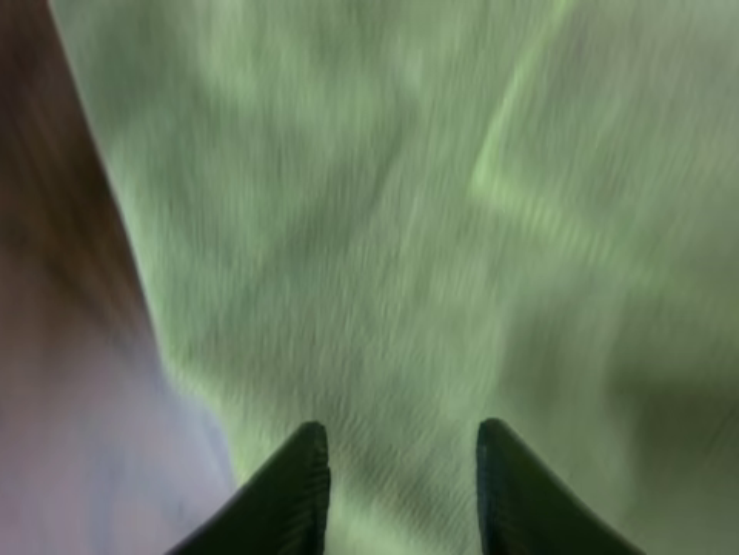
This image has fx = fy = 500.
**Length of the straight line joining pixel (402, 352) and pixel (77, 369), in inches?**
5.0 inches

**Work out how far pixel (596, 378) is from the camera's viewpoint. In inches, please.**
5.2 inches

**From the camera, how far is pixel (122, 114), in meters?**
0.183 meters

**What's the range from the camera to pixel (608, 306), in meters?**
0.131 meters

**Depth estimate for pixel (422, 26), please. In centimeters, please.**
14.6 centimeters

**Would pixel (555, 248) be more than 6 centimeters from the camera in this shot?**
yes

